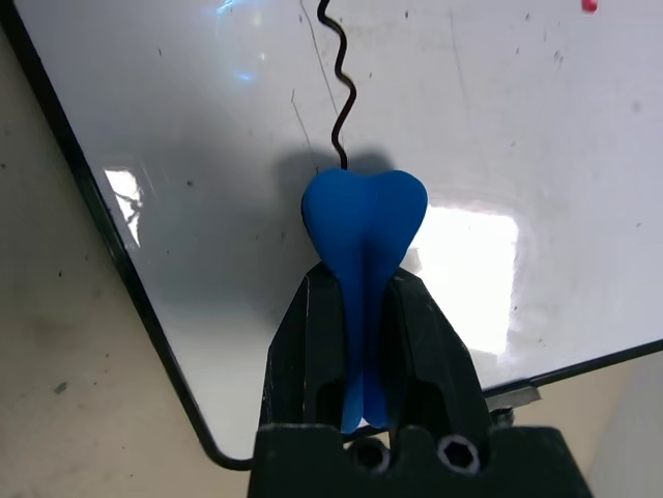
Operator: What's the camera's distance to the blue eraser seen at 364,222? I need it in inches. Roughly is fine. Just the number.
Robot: 4
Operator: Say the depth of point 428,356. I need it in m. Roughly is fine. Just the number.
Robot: 0.08
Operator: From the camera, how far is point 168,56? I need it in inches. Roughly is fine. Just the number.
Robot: 4
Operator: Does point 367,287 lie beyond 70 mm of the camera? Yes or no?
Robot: Yes.
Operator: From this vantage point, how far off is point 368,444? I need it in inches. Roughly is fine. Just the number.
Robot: 3
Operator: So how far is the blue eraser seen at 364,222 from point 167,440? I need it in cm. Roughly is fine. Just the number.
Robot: 9
